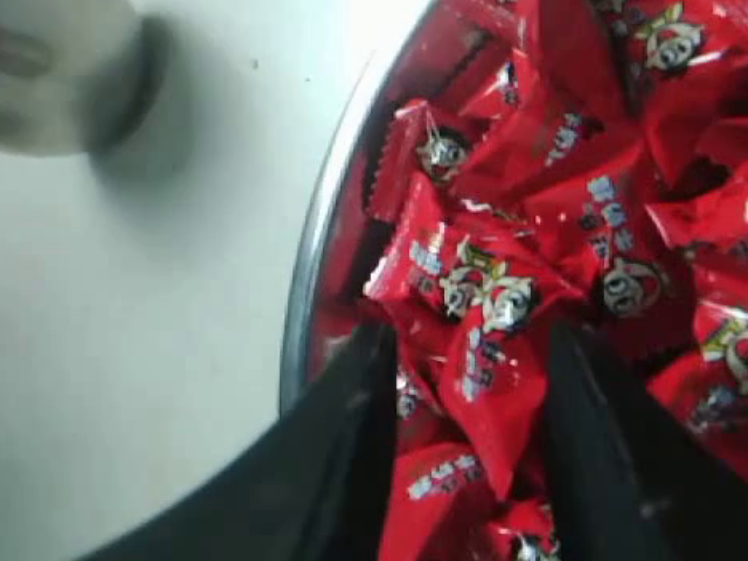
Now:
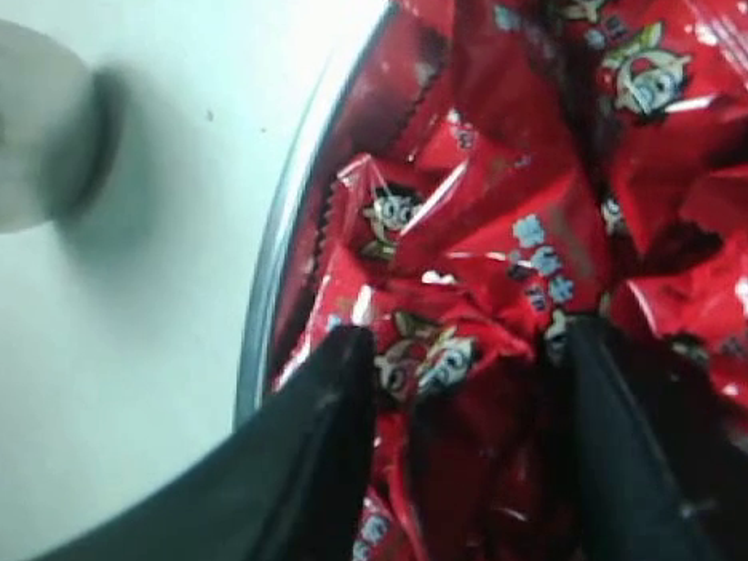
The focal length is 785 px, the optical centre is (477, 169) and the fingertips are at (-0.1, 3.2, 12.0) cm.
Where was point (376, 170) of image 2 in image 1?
[429, 114]
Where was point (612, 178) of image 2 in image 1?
[643, 123]
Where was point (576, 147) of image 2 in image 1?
[617, 95]
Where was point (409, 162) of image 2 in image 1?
[456, 111]
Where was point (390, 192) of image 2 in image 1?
[440, 135]
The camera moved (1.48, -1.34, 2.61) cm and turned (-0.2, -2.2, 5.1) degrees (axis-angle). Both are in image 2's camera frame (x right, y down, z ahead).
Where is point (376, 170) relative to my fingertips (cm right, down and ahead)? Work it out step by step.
Match in image 1: (429, 114)
Lens distortion: small
With the camera's turn undone = (429, 114) rotated by (0.2, 2.2, -5.1) degrees = (454, 114)
Shift in x = 454 − 376 = 78 px
Pixels from centre = 454 − 477 = -23 px
Depth = (focal length × move right − pixels from centre × move ahead) / shift = (785 × 1.48 − (-23) × 2.61) / 78 = (1161.8 − (-60.03)) / 78 = 1221.83 / 78 = 15.7 cm
Right of the camera = (x − centre x) × depth / focal length = (376 − 477) × 15.7 / 785 = -2.0 cm
Down from the camera = (y − centre y) × depth / focal length = (170 − 169) × 15.7 / 785 = 0.0 cm
From the fingertips = (right, down, depth) − fingertips = (-2.0, 0.0, 15.7) − (-0.1, 3.2, 12.0) = (-1.9, -3.2, 3.7) cm
Between the fingers? no
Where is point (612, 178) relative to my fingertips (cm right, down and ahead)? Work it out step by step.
Match in image 1: (643, 123)
Lens distortion: small
With the camera's turn undone = (643, 123) rotated by (0.2, 2.2, -5.1) degrees = (670, 104)
Shift in y = 104 − 178 = -74 px
Pixels from centre = 104 − 169 = -65 px
Depth = (focal length × move down − pixels from centre × move ahead) / shift = (785 × (-1.34) − (-65) × 2.61) / (-74) = (-1051.9 − (-169.65)) / (-74) = -882.25 / (-74) = 11.9 cm
Right of the camera = (x − centre x) × depth / focal length = (612 − 477) × 11.9 / 785 = 2.0 cm
Down from the camera = (y − centre y) × depth / focal length = (178 − 169) × 11.9 / 785 = 0.1 cm
From the fingertips = (right, down, depth) − fingertips = (2.0, 0.1, 11.9) − (-0.1, 3.2, 12.0) = (2.1, -3.1, -0.1) cm
Between the fingers? no
